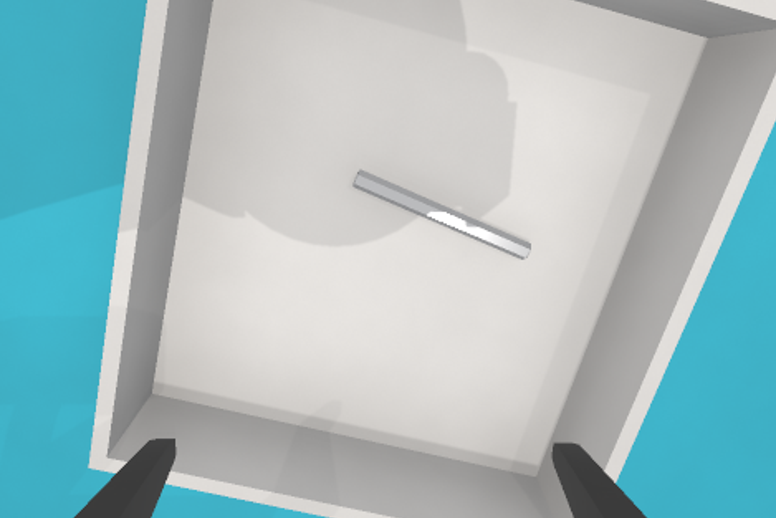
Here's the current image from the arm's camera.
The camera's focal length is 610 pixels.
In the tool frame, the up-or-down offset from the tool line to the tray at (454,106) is 5.6 cm up.
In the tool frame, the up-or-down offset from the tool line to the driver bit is 2.1 cm up.
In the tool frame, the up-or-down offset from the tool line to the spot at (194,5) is 8.5 cm up.
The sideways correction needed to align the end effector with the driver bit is 2.5 cm right.
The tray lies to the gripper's right.
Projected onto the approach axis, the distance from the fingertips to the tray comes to 11.2 cm.
